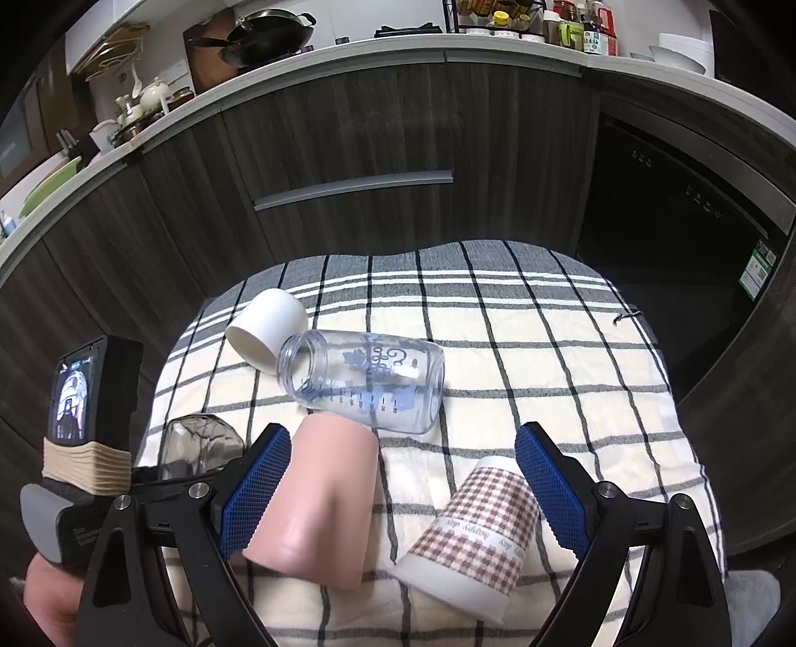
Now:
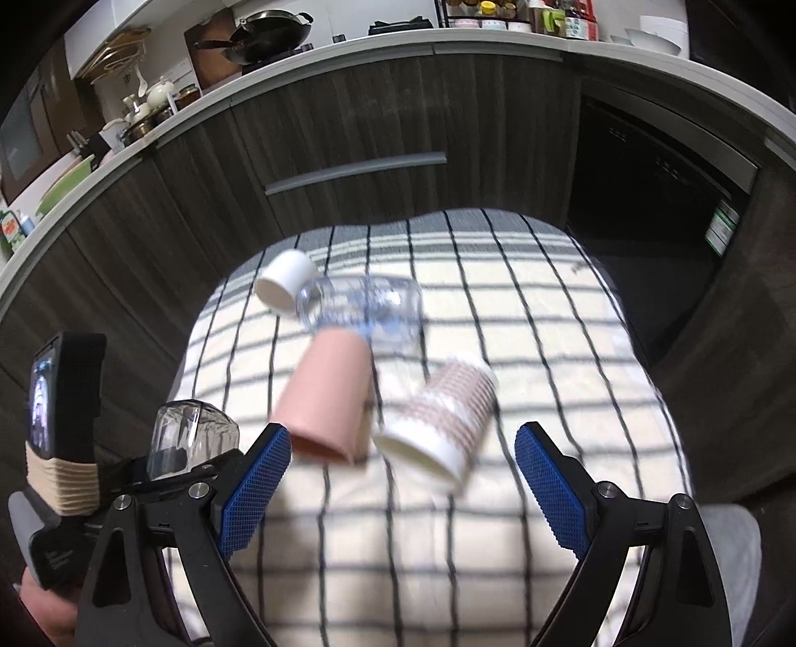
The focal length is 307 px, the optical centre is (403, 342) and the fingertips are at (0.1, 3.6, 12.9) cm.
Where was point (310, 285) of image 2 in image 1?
[296, 340]
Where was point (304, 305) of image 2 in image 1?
[289, 363]
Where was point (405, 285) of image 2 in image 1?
[421, 349]
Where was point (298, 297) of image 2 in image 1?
[280, 355]
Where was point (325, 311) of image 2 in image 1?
[316, 374]
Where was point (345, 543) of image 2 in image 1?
out of view
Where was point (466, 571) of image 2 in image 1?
out of view
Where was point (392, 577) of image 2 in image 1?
out of view
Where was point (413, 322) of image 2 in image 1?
[431, 396]
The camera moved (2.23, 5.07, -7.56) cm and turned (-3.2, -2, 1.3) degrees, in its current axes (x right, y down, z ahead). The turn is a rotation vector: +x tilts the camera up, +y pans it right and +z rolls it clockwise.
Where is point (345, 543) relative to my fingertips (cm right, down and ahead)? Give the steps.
Same point in image 1: out of view, so can't triangulate
Depth by eye ≈ 21.0 cm
Right of the camera ≈ -4.8 cm
Down from the camera ≈ 16.5 cm
From the fingertips = (right, down, depth) - fingertips = (-4.8, 16.5, 21.0) - (0.1, 3.6, 12.9) = (-4.9, 12.9, 8.1) cm
Between the fingers? no
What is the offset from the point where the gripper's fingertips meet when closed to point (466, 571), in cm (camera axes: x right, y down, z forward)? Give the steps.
Same point in image 1: out of view, so can't triangulate
Depth by eye ≈ 18.4 cm
Right of the camera ≈ 4.9 cm
Down from the camera ≈ 17.6 cm
From the fingertips = (right, down, depth) - fingertips = (4.9, 17.6, 18.4) - (0.1, 3.6, 12.9) = (4.8, 14.0, 5.5) cm
Between the fingers? no
